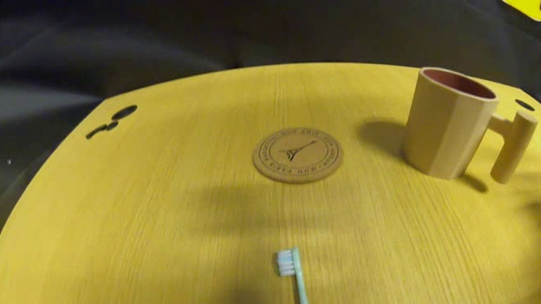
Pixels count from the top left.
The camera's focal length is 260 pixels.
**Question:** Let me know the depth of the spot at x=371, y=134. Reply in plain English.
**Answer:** Looks like 0.285 meters.

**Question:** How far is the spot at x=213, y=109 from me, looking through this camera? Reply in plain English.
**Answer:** Depth: 0.379 meters.

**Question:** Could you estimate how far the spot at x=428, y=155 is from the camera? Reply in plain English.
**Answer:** I'd say 0.208 meters.

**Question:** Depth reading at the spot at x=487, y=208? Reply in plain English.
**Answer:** Roughly 0.173 meters from the viewpoint.

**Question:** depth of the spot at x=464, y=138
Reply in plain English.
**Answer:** I'd say 0.176 meters.

